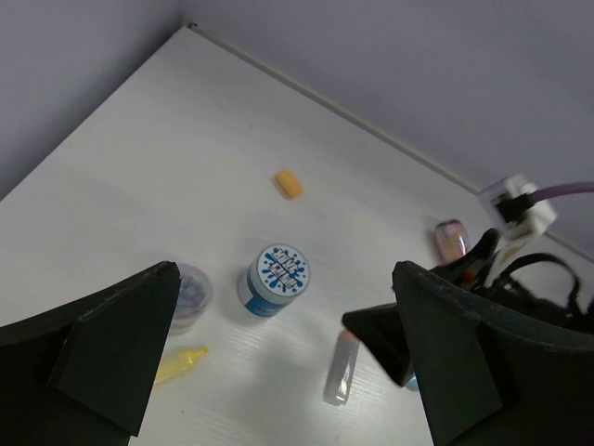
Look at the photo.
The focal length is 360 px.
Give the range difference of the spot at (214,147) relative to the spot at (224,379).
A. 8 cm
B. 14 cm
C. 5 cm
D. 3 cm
B.

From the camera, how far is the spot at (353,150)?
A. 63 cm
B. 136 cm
A.

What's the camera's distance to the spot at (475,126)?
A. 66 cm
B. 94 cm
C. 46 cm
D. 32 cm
A.

